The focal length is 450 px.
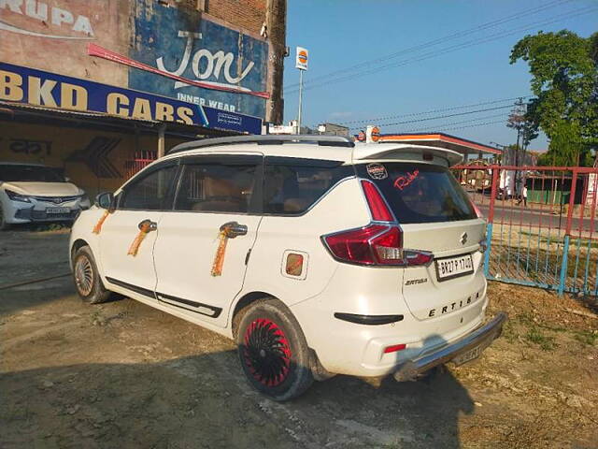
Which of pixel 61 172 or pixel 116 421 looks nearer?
pixel 116 421

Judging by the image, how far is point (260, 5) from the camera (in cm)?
1773

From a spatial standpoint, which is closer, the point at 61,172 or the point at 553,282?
the point at 553,282

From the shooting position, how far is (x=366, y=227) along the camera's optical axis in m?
2.69

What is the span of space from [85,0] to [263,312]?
12965 millimetres

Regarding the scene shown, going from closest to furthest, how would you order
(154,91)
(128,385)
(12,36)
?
(128,385) → (12,36) → (154,91)

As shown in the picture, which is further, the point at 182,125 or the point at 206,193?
the point at 182,125

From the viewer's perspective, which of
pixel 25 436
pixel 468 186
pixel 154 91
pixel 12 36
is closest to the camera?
pixel 25 436

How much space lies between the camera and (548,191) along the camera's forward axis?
8422mm

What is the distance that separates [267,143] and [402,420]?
2.19 metres

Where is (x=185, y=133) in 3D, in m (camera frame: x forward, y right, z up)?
(15.50, -3.90, 3.13)

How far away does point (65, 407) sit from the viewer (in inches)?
118

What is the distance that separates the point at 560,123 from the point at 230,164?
34211 mm

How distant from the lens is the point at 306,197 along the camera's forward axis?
120 inches

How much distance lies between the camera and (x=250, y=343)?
326 cm

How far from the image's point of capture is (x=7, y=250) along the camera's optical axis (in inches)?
320

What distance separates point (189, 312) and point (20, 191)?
828cm

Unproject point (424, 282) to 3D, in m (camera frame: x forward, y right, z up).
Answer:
(2.84, 0.79, -0.36)

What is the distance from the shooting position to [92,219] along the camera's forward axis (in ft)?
16.2

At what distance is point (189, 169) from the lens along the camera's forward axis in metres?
4.00

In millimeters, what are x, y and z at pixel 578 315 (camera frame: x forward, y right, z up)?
(5477, 3397, -1106)

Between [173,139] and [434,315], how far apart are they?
15.8 meters

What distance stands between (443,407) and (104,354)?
276cm
